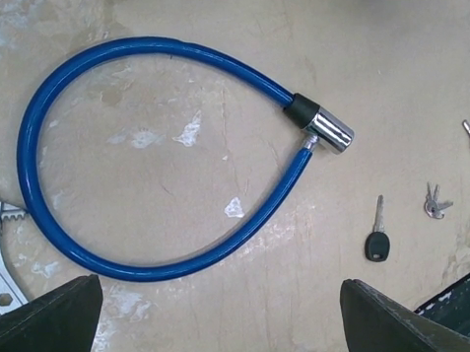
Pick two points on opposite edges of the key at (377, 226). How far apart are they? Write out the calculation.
Actual span ~ 6.1 cm
Endpoints: (377, 198), (377, 261)
Span in the image = 261 - 198 = 63 px
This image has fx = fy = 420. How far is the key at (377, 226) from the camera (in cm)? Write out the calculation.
Distance = focal length * actual span / span in the image = 420 * 6.1 / 63 = 40.7 cm
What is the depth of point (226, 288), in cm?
35.0
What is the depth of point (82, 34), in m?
0.289
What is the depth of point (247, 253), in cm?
35.5
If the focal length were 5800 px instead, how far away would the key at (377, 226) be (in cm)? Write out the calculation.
Distance = focal length * actual span / span in the image = 5800 * 6.1 / 63 = 561.6 cm
